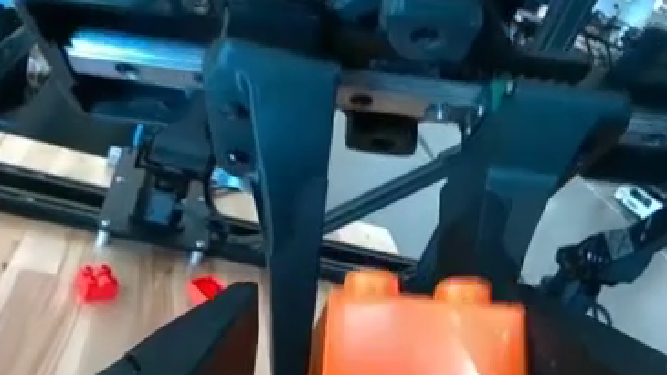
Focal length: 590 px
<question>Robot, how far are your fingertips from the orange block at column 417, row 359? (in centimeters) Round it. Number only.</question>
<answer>1</answer>
